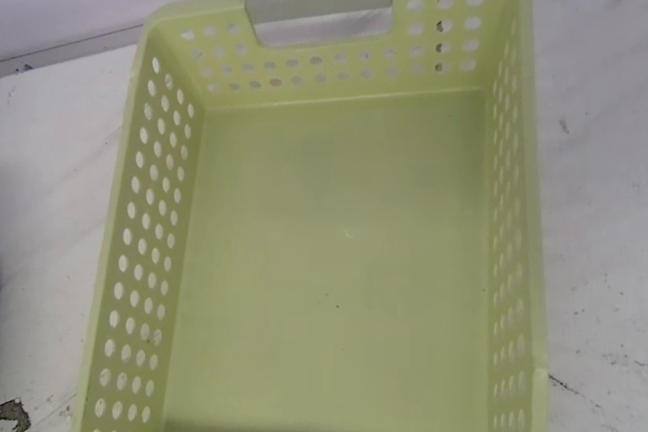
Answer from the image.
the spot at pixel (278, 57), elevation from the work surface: 0.045 m
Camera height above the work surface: 0.319 m
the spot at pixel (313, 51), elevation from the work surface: 0.046 m
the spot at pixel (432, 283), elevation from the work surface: 0.000 m
